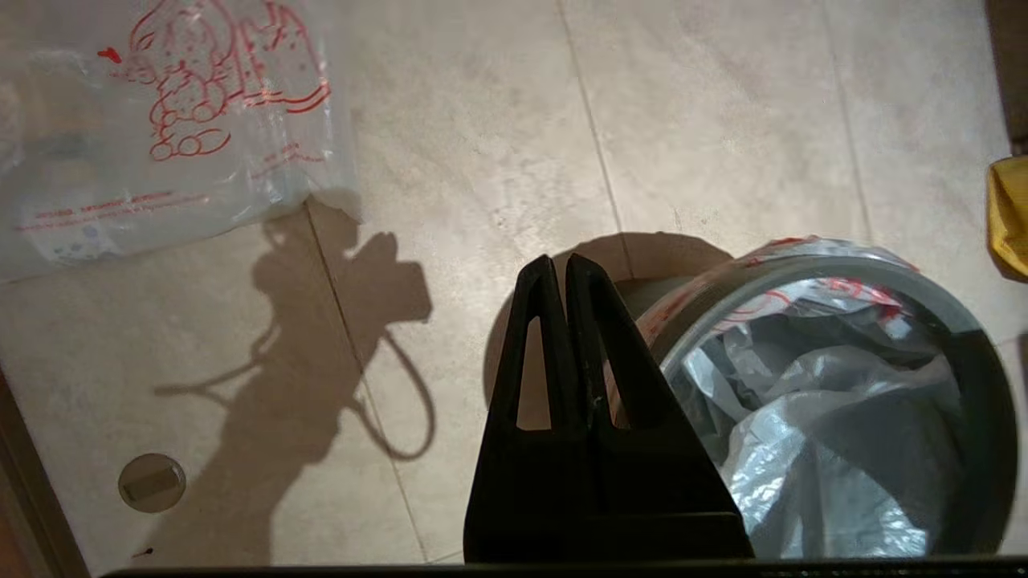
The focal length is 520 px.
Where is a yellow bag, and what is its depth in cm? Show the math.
Location: (1008, 171)
Endpoints: (1007, 158), (1007, 263)
Apparent size = 263 - 158 = 105 px
Real size ≈ 12.7 cm
Depth = focal length × real size / apparent size = 520 × 12.7 / 105 = 62.9 cm
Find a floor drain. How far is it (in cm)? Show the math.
Location: (151, 480)
Endpoints: (123, 469), (180, 497)
Apparent size = √((180 - 123)² + (497 - 469)²) = 64 px
Real size ≈ 5.9 cm
Depth = focal length × real size / apparent size = 520 × 5.9 / 64 = 47.9 cm
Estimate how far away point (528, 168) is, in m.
0.542
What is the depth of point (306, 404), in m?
0.525
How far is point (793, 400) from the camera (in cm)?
38.6
